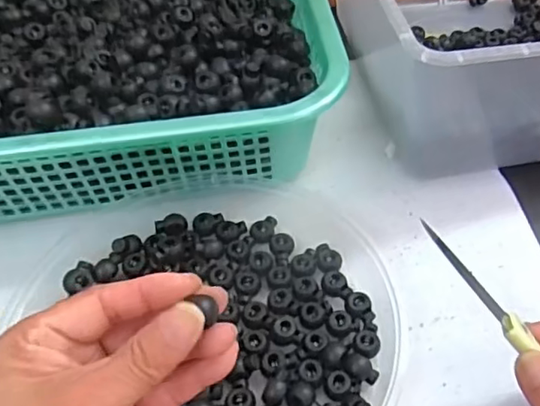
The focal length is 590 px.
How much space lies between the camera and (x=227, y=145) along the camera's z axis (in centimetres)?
41.4

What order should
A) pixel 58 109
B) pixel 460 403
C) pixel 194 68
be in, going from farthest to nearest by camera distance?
pixel 194 68 > pixel 58 109 > pixel 460 403

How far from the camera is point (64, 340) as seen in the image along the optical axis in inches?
10.94

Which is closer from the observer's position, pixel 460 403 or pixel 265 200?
pixel 460 403

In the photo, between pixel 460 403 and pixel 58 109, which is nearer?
pixel 460 403

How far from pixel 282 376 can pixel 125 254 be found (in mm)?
143

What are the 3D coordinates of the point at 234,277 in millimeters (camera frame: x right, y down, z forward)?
(-22, 50, 411)

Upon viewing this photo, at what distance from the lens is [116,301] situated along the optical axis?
28.2cm

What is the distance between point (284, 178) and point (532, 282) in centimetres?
19.7

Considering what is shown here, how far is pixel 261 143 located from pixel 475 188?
17.7 centimetres

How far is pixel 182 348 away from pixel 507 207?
0.932 feet

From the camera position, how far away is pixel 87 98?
16.55 inches

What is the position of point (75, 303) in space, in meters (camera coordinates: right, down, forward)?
(-0.084, 0.044, 0.280)

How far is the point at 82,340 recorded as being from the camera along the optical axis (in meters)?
0.281

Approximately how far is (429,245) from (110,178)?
0.753ft

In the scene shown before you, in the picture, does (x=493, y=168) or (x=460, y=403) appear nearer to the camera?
(x=460, y=403)

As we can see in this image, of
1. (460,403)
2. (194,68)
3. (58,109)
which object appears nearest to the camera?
(460,403)

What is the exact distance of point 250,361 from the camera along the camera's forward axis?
1.201ft

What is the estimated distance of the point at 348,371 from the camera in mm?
361

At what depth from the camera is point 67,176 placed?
1.392 ft

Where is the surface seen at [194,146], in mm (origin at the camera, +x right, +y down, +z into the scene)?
(-49, -38, 411)

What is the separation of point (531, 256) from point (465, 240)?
0.048 metres

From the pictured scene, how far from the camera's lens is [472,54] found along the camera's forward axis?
0.343 meters
